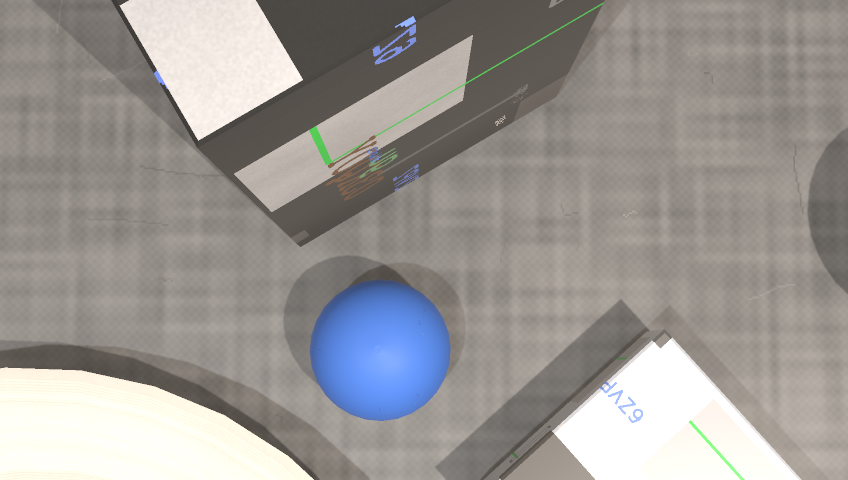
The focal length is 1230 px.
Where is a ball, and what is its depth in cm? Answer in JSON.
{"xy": [380, 350], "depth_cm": 32.8}
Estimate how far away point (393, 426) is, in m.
0.365
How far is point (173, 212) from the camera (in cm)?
37.1
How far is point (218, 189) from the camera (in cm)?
37.2
